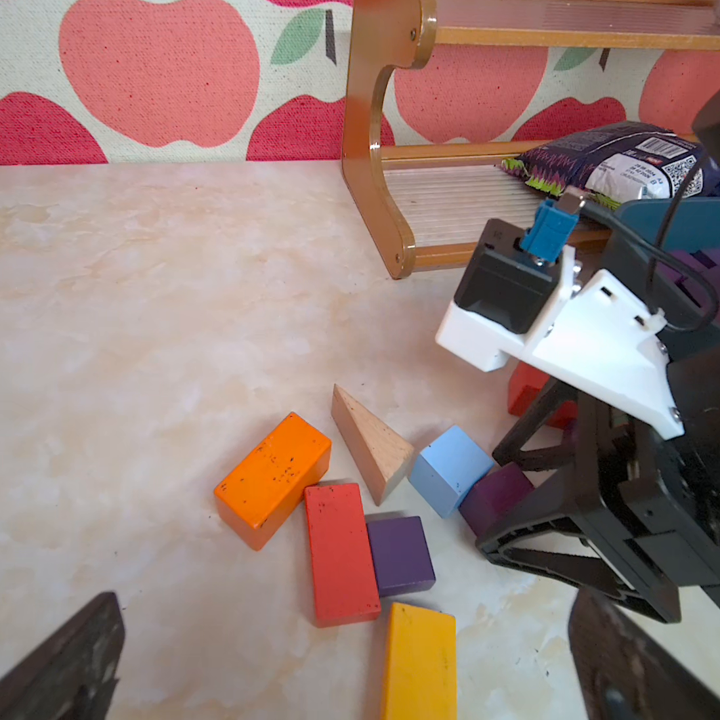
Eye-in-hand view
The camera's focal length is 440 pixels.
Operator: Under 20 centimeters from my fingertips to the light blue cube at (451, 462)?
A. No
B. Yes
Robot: B
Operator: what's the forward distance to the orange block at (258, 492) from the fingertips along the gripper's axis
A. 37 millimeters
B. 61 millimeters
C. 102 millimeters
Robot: C
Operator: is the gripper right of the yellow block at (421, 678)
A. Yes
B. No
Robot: B
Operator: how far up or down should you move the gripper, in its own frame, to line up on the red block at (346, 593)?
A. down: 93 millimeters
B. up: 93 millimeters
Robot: A
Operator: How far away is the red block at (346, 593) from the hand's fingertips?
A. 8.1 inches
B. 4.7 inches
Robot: B
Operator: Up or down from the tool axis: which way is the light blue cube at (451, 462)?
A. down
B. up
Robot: A
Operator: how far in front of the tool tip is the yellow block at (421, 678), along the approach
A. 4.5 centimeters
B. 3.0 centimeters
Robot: A
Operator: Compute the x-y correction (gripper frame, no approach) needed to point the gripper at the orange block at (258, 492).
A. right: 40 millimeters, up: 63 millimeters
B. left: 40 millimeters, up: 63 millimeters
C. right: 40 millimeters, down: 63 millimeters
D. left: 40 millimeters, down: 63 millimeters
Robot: D
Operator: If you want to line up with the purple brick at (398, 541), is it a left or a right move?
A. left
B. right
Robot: B
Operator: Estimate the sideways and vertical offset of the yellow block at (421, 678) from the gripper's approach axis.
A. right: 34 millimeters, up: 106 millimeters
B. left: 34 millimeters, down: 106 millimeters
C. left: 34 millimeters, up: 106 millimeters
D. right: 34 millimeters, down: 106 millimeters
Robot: D
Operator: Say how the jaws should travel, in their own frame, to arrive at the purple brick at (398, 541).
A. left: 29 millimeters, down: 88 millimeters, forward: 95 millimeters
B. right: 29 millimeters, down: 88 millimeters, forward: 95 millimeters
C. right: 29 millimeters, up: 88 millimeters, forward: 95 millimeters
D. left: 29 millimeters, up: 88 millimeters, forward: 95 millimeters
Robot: B
